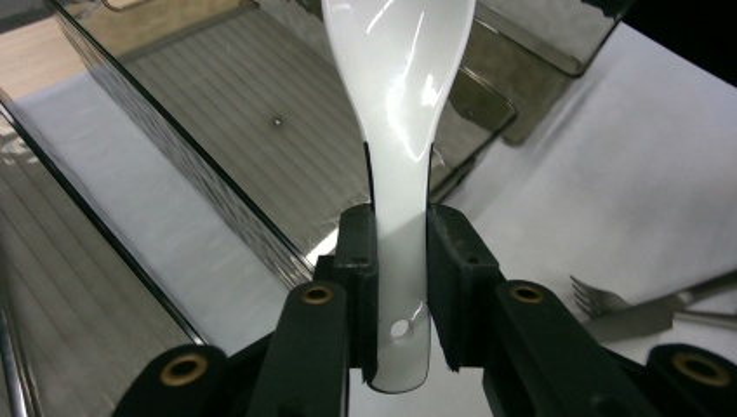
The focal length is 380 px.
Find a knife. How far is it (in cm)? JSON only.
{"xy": [640, 320], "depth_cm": 23.9}
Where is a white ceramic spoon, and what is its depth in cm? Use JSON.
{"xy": [397, 39], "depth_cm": 8.8}
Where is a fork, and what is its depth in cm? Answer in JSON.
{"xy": [597, 301], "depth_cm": 24.7}
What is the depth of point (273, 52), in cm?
31.3
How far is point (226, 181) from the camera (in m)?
0.17
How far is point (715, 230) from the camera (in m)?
0.30
